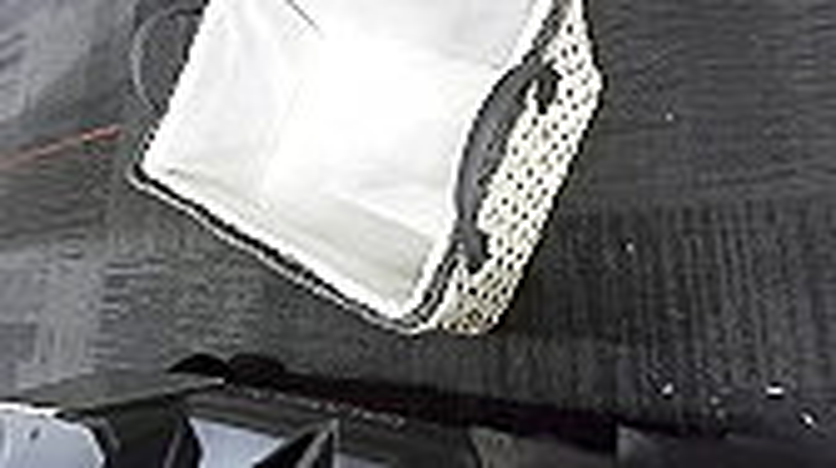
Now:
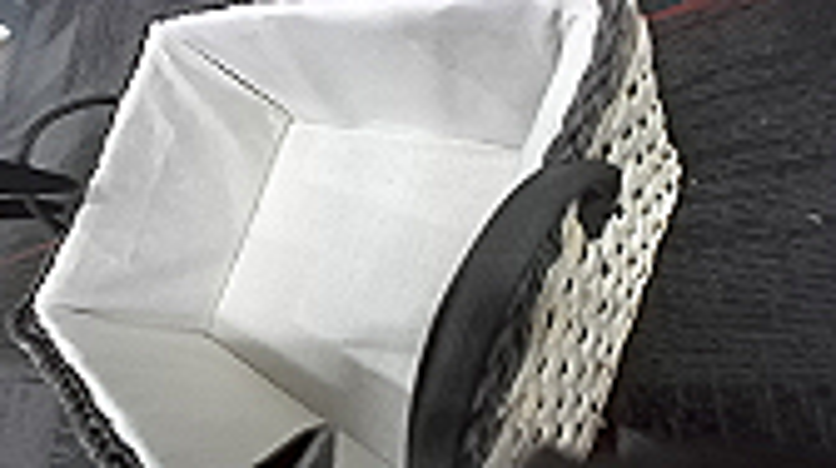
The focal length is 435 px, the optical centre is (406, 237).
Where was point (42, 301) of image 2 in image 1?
[149, 161]
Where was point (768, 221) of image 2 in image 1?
[645, 119]
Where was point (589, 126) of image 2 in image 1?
[545, 46]
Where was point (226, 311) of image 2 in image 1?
[269, 185]
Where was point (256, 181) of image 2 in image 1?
[292, 85]
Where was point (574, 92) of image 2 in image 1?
[536, 27]
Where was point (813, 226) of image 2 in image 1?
[668, 122]
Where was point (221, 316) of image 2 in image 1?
[264, 189]
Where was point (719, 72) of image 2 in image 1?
[632, 23]
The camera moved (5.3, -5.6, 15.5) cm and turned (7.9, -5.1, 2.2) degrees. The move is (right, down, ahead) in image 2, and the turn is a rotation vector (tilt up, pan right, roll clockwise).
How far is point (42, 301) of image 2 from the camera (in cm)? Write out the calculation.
Same point in image 1: (149, 161)
Lens distortion: small
Without the rotation = (149, 161) rotated by (-7.9, 5.1, -2.2) degrees = (200, 232)
Parallax in x = 200 - 42 = 158 px
Pixels from centre = 200 - 406 = -206 px
Depth = (focal length * move right - pixels from centre * move ahead) / parallax = (435 * 5.3 - (-206) * 15.5) / 158 = (2305.5 - (-3193)) / 158 = 5498.5 / 158 = 34.8 cm
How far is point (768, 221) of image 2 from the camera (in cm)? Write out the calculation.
Same point in image 1: (645, 119)
Lens distortion: small
Without the rotation = (645, 119) rotated by (-7.9, 5.1, -2.2) degrees = (686, 167)
Parallax in x = 686 - 768 = -82 px
Pixels from centre = 686 - 406 = 280 px
Depth = (focal length * move right - pixels from centre * move ahead) / parallax = (435 * 5.3 - 280 * 15.5) / (-82) = (2305.5 - 4340) / (-82) = -2034.5 / (-82) = 24.8 cm
